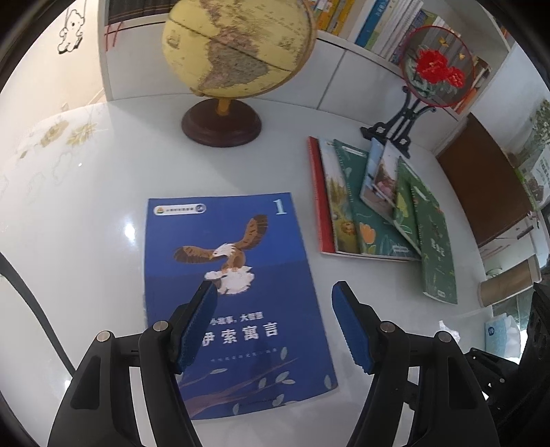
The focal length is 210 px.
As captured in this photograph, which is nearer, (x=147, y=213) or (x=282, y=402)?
(x=282, y=402)

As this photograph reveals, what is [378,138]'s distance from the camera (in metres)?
0.42

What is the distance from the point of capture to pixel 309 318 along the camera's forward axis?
0.620ft

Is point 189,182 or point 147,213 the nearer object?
point 147,213

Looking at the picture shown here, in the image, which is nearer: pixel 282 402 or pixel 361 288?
pixel 282 402

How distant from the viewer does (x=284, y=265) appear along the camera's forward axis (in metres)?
0.21

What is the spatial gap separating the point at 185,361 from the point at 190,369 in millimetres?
109

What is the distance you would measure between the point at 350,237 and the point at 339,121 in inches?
12.51

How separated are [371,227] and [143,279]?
0.29 m

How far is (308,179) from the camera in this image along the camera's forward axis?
1.012 ft

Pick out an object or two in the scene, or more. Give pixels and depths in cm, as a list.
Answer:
- blue book (233,292): 18.4 cm

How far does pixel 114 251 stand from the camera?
18.5 centimetres

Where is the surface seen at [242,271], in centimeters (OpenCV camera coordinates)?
(-2.9, 3.9, 19.5)

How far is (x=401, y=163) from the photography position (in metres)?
0.37

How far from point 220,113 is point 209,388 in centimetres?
36.3

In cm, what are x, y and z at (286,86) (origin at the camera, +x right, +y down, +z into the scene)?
(2.8, -30.3, 37.2)

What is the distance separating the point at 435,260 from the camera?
28.2 centimetres

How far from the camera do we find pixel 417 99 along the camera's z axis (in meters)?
0.32
